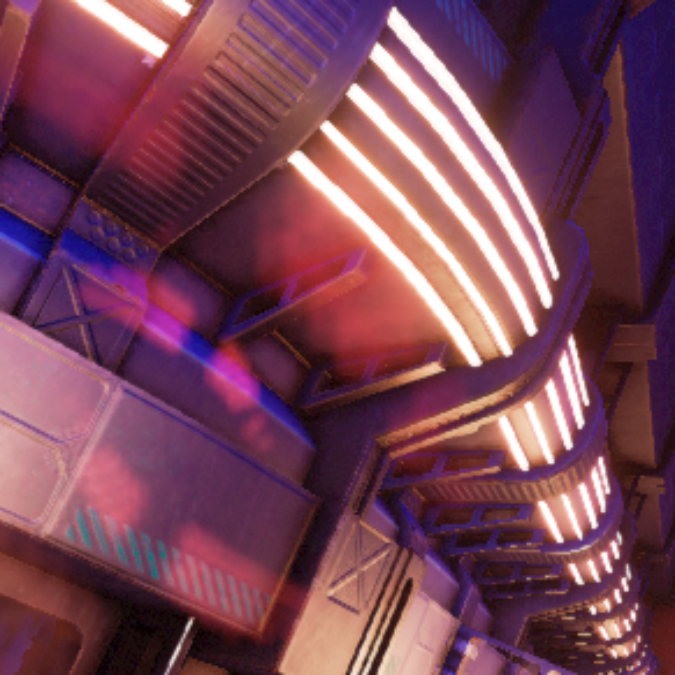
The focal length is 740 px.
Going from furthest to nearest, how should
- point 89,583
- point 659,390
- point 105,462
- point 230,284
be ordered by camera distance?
point 659,390
point 230,284
point 89,583
point 105,462

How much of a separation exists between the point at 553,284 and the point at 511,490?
73.4 inches

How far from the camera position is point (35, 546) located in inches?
99.2

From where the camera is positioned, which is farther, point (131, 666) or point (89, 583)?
point (131, 666)

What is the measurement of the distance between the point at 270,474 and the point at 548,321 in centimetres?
170

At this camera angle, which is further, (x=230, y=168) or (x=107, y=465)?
(x=230, y=168)

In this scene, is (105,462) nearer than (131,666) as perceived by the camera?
Yes

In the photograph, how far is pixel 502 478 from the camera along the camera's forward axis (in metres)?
5.28

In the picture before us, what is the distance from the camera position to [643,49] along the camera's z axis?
6571 mm

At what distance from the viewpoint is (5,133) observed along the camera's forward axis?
2.94 meters

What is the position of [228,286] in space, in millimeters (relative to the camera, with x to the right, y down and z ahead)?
(-543, -236, 3590)

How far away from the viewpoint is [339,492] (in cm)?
390

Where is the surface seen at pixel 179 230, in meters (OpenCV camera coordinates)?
(-0.69, -0.45, 3.17)

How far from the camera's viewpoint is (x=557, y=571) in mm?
7348

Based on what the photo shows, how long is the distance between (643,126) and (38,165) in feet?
18.3

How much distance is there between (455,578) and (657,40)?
15.3 ft

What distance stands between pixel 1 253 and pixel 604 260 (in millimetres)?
6755

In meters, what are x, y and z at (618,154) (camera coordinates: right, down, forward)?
(2.20, -1.45, 6.99)

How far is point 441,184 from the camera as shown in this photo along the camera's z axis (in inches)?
123

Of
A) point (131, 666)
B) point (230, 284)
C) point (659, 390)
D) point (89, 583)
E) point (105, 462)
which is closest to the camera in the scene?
point (105, 462)

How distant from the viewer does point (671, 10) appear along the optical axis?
6.99 metres

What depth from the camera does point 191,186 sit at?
2.95 meters

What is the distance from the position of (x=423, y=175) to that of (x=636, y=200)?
5.05 meters
